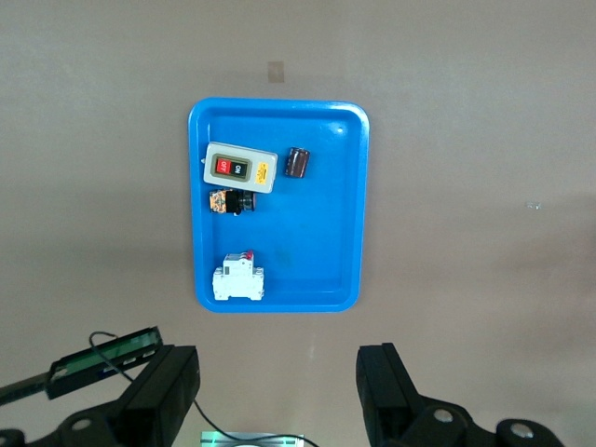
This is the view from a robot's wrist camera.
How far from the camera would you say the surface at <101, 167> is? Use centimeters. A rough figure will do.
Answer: That's 55 centimeters.
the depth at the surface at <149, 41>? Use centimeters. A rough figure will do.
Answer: Its depth is about 51 centimeters.
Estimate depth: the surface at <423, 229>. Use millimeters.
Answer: Estimated at 603 millimeters.
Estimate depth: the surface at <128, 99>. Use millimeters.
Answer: It's 526 millimeters away.
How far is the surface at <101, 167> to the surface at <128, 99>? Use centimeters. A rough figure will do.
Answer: 11 centimeters or so.
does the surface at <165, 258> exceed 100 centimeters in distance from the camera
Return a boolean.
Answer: False
